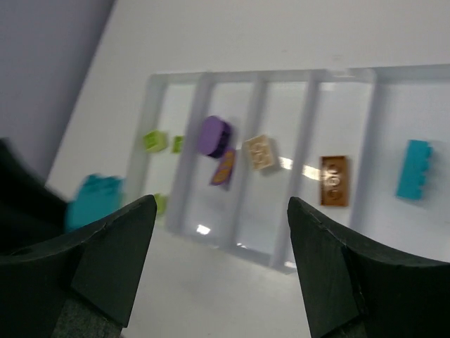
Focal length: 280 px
Input: The small teal brick at (x=411, y=181) gets reached by a sideways scan starting at the image centre if the scan goes which way, right or left?
Output: Right
Input: Moving sideways, through which edge could the small teal brick at (x=411, y=181) leave the frame only after the longer trip: left or right?
Output: Left
Input: Flicking between left and right images of a stereo camera here, which would appear to jump more: the purple round block at (x=216, y=130) or the small teal brick at (x=411, y=181)?
Output: The small teal brick
